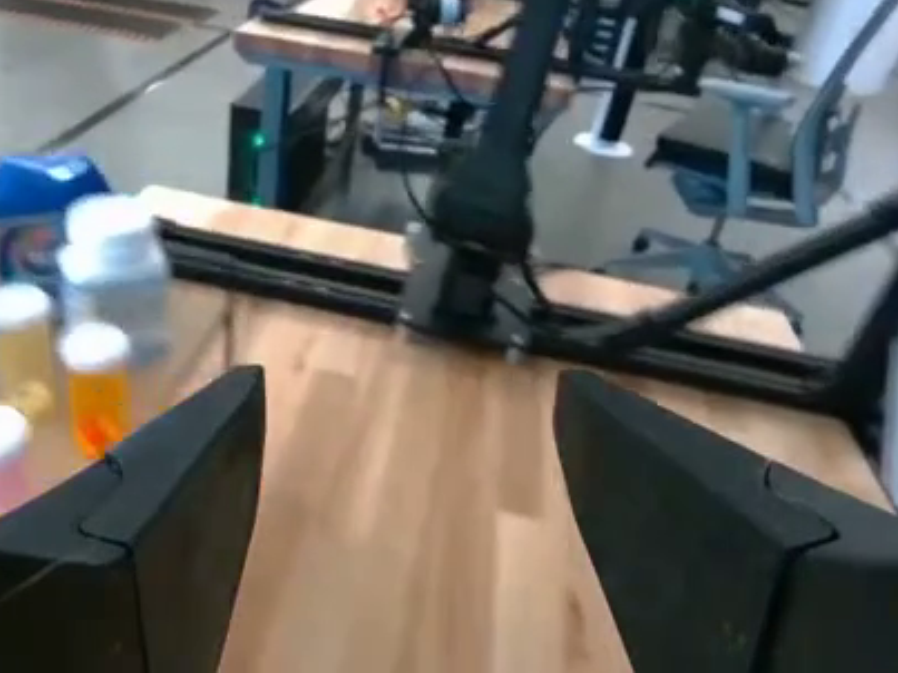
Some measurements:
> How far is the white bottle at <114, 264> from the end effector fingertips? (Unit: mm)
282 mm.
